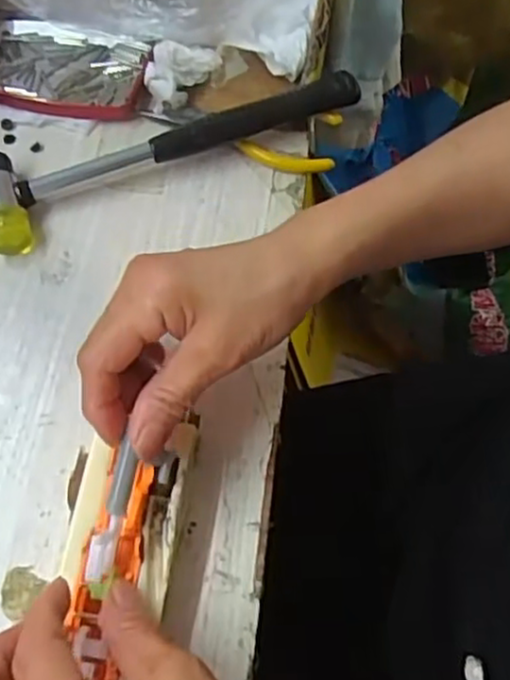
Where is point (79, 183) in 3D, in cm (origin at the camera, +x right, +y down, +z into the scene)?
(-10.3, -9.2, 39.0)

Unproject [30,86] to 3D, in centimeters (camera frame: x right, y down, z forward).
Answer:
(-15.0, -16.9, 43.4)

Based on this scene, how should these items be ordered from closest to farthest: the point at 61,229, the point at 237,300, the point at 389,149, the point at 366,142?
1. the point at 237,300
2. the point at 61,229
3. the point at 366,142
4. the point at 389,149

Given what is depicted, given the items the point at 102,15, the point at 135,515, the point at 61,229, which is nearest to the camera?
the point at 135,515

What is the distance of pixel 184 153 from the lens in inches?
15.44

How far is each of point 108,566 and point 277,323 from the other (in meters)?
0.120

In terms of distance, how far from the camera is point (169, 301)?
0.260m

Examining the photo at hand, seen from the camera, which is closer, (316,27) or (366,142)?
(316,27)

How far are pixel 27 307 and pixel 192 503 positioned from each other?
137 mm

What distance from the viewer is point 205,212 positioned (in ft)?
1.296

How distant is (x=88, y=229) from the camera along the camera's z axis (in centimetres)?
38.8

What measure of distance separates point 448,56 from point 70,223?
0.655 meters

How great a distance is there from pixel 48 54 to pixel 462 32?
0.553 m

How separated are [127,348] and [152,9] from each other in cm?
26.4

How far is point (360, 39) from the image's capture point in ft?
1.527

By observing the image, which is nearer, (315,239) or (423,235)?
(315,239)

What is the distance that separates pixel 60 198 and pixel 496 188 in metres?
0.240

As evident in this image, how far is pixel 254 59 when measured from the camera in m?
0.432

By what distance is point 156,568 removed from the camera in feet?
0.974

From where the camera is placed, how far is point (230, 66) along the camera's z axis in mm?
443

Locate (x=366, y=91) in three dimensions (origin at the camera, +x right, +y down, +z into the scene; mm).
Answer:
(88, -196, 519)

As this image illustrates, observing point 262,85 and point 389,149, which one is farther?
point 389,149

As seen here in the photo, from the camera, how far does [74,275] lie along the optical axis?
375 millimetres
